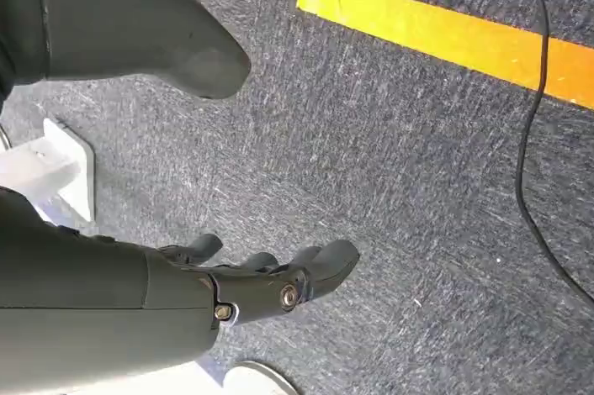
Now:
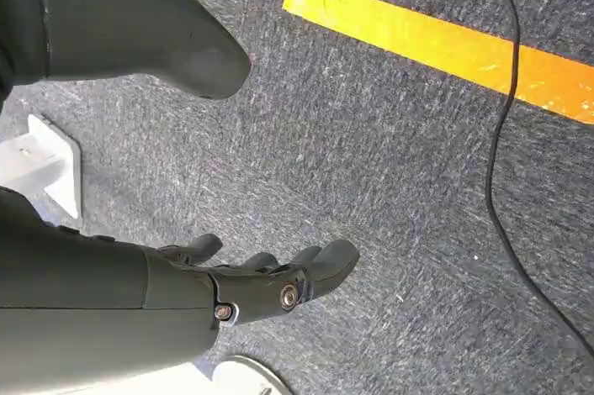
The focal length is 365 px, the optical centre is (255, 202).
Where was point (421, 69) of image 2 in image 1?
[440, 64]
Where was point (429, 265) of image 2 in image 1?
[448, 269]
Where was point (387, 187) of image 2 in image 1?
[404, 187]
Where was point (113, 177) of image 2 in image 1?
[125, 180]
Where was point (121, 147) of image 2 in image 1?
[134, 150]
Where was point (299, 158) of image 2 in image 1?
[313, 158]
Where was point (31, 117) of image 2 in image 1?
[46, 121]
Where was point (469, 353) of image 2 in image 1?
[492, 361]
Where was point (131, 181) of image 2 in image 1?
[144, 184]
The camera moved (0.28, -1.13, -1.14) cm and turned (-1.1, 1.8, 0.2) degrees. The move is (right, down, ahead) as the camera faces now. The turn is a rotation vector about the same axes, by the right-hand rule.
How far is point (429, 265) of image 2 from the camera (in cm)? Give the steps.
In image 1: (448, 269)
Lens distortion: small
Without the rotation = (448, 269) rotated by (1.1, -1.8, -0.2) degrees = (433, 260)
Parallax in y = 260 - 265 = -5 px, too small to triangulate
Depth: about 63.9 cm
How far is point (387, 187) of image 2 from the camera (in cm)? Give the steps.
In image 1: (404, 187)
Lens distortion: small
Without the rotation = (404, 187) rotated by (1.1, -1.8, -0.2) degrees = (391, 180)
Parallax in y = 180 - 187 = -7 px, too small to triangulate
Depth: about 63.0 cm
